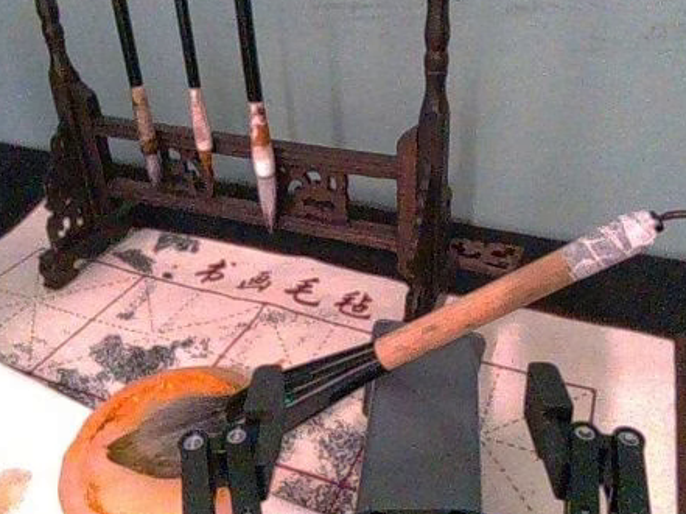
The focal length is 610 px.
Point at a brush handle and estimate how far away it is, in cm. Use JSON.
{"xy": [621, 239], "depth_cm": 21.4}
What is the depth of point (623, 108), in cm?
40.2
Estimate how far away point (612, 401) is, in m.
0.32
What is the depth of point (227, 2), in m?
0.48
